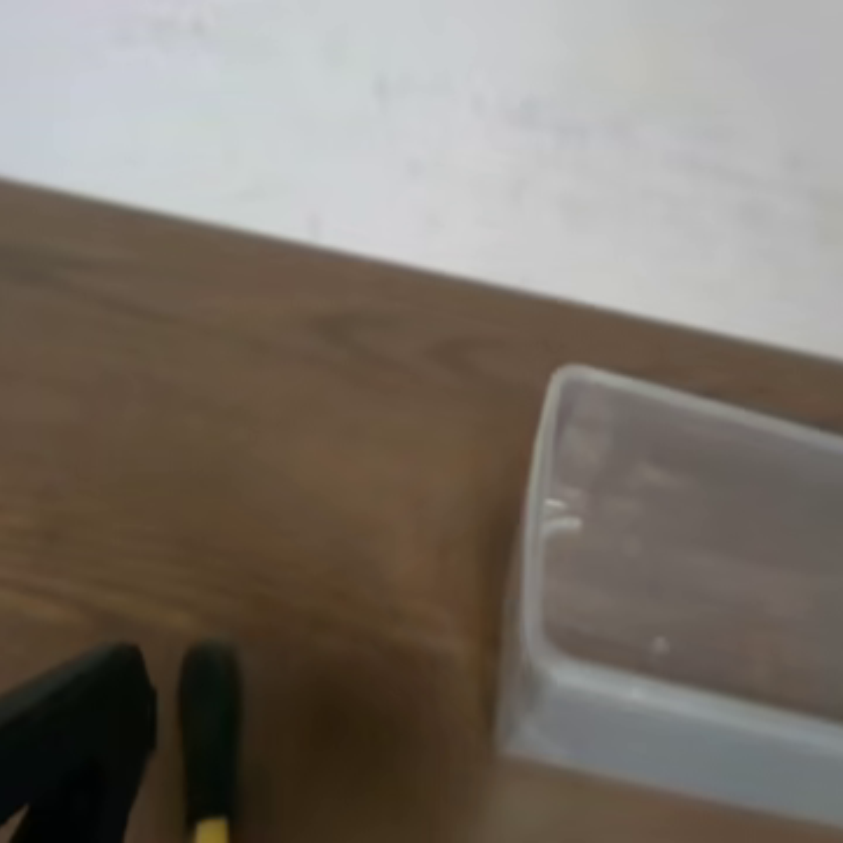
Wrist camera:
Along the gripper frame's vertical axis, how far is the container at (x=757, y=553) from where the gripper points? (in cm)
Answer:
21.4 centimeters down.
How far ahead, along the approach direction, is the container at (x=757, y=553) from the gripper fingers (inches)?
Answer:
Approx. 12.8 inches.
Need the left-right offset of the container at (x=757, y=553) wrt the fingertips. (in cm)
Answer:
14.7 centimeters to the right.
